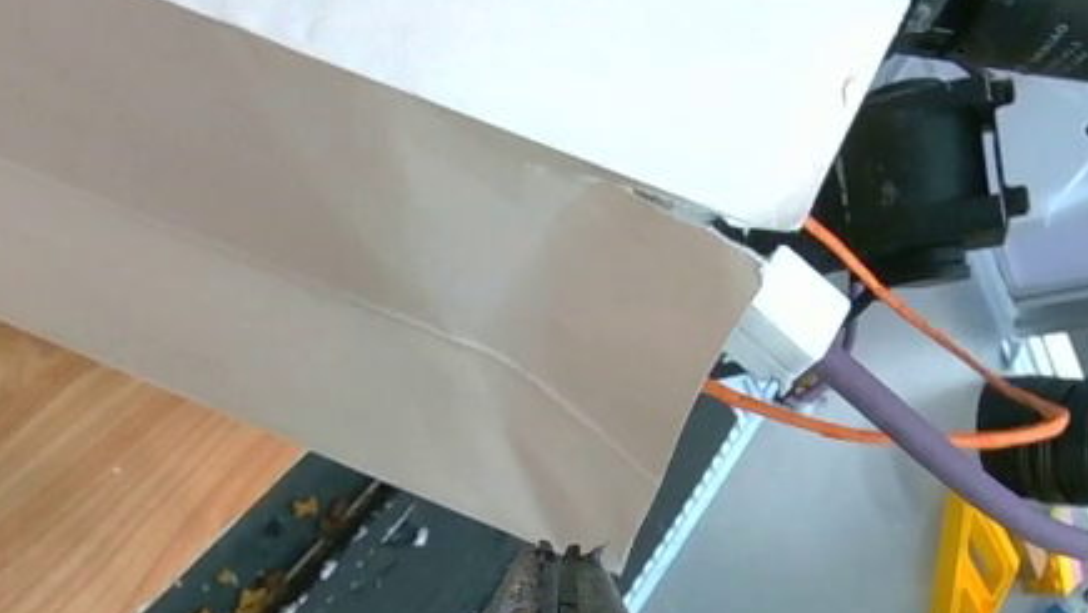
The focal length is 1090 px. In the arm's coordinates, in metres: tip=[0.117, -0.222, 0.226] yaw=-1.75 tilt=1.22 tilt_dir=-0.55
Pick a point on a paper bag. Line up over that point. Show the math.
Paper bag: pixel (303, 103)
Where the gripper would land: (9, 591)
Error right in the picture ≈ -0.040 m (measured in the arm's xy plane; from this camera angle, the point appears right of the landing spot)
Error up in the picture ≈ 0.056 m
Picture right, in the arm's axes = (cos(yaw), sin(yaw)) = (cos(-1.75), sin(-1.75)) = (-0.178, -0.984)
Picture up, in the arm's axes = (-sin(yaw), cos(yaw)) = (0.984, -0.178)
Move = error right × picture right + error up × picture up = -0.040 × (-0.178, -0.984) + 0.056 × (0.984, -0.178) = (0.062, 0.029) m
New position = tip + move = (0.117, -0.222) + (0.062, 0.029) = (0.179, -0.193) m
Length of the move = √(0.062² + 0.029²) = 0.068 m
Lined up before the move (within 0.02 m)? 0.068 ≥ 0.02, so no
